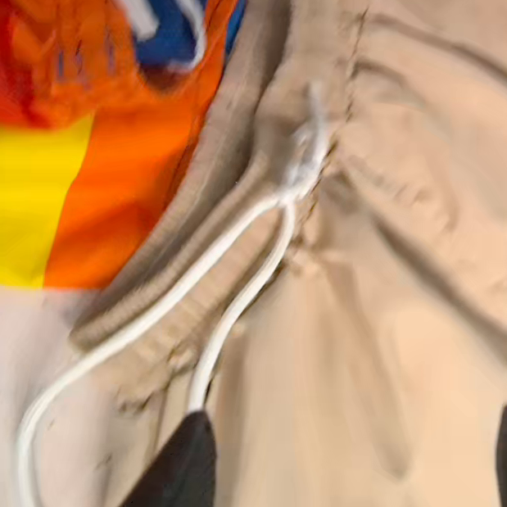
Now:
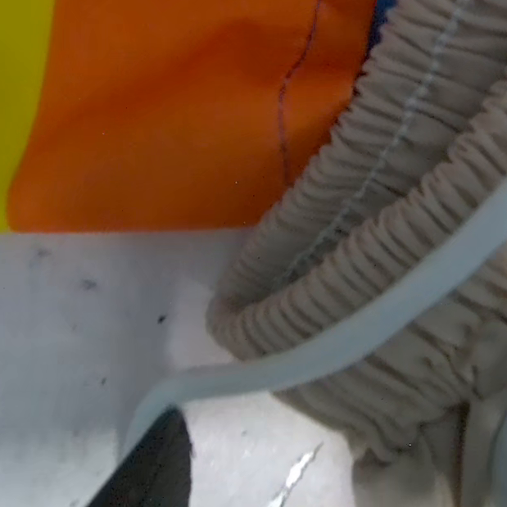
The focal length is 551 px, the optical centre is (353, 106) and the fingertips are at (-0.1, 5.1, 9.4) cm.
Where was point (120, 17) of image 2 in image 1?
[90, 196]
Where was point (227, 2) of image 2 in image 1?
[131, 195]
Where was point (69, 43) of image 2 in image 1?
[72, 205]
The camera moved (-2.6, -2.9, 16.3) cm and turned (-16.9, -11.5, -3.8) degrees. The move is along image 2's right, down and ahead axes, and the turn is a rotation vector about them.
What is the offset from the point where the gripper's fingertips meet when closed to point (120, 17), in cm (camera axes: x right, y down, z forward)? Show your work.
In image 1: (90, 196)
Lens distortion: small
Without the rotation = (90, 196) rotated by (16.9, 11.5, 3.8) degrees = (216, 18)
Shift in x = 216 - 120 = 96 px
Pixels from centre = 216 - 353 = -137 px
Depth = (focal length · move right - pixels from centre · move ahead) / shift = (551 · (-2.6) - (-137) · 16.3) / 96 = (-1432.6 - (-2233.1)) / 96 = 800.5 / 96 = 8.3 cm
Right of the camera = (x - centre x) · depth / focal length = (120 - 353) · 8.3 / 551 = -3.5 cm
Down from the camera = (y - centre y) · depth / focal length = (17 - 106) · 8.3 / 551 = -1.3 cm
Offset = (right, down, depth) - fingertips = (-3.5, -1.3, 8.3) - (-0.1, 5.1, 9.4) = (-3.4, -6.4, -1.1) cm
Between the fingers? no
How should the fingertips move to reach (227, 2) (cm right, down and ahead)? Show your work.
In image 1: (131, 195)
Lens distortion: small
Without the rotation = (131, 195) rotated by (16.9, 11.5, 3.8) degrees = (252, 20)
Shift in x = 252 - 227 = 25 px
Pixels from centre = 252 - 353 = -101 px
Depth = (focal length · move right - pixels from centre · move ahead) / shift = (551 · (-2.6) - (-101) · 16.3) / 25 = (-1432.6 - (-1646.3)) / 25 = 213.7 / 25 = 8.5 cm
Right of the camera = (x - centre x) · depth / focal length = (227 - 353) · 8.5 / 551 = -1.9 cm
Down from the camera = (y - centre y) · depth / focal length = (2 - 106) · 8.5 / 551 = -1.6 cm
Offset = (right, down, depth) - fingertips = (-1.9, -1.6, 8.5) - (-0.1, 5.1, 9.4) = (-1.8, -6.7, -0.9) cm
Between the fingers? no
